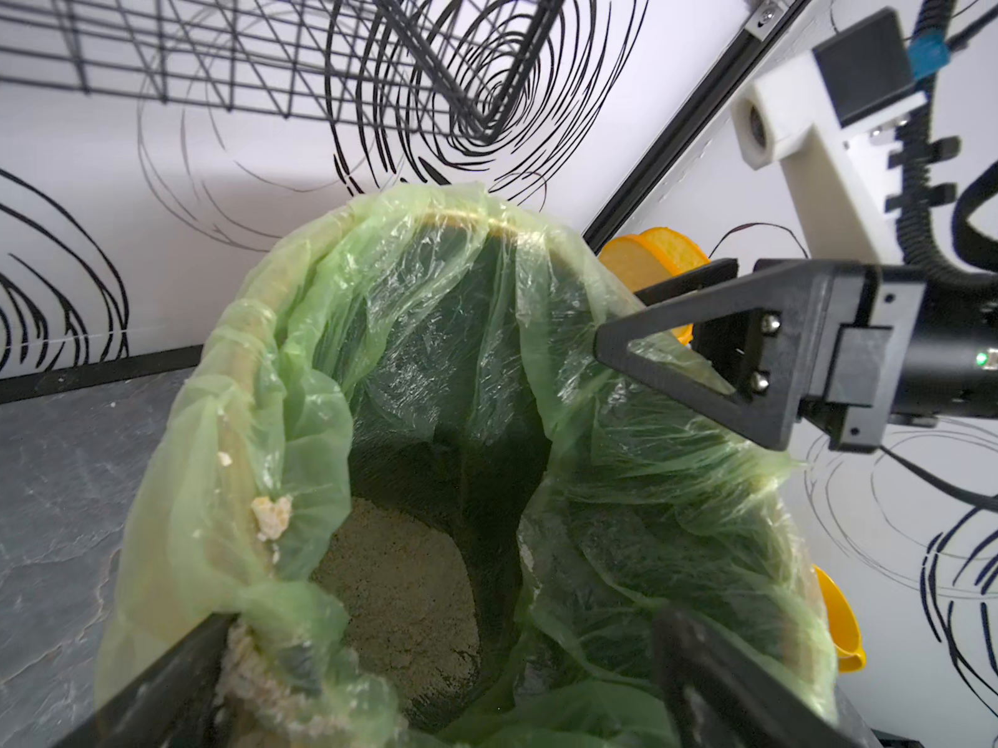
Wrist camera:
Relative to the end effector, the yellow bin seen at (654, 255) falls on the right.
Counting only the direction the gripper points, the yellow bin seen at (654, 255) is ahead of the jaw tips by 0.288 m.
